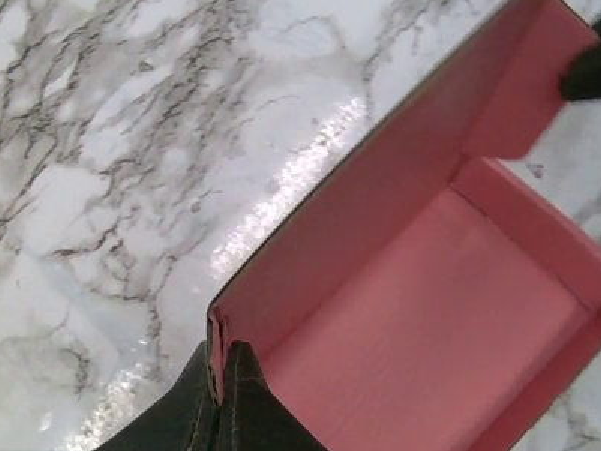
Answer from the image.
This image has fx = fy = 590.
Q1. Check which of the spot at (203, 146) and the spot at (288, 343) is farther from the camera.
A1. The spot at (203, 146).

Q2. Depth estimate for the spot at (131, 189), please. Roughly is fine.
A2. 25 cm.

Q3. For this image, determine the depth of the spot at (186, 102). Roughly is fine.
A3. 26 cm.

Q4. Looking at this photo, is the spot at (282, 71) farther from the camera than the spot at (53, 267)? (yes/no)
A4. Yes.

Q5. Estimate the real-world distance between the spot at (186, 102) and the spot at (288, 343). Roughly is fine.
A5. 12 cm.

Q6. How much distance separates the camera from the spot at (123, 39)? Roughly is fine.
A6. 27 cm.

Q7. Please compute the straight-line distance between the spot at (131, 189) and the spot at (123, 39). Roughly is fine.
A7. 7 cm.

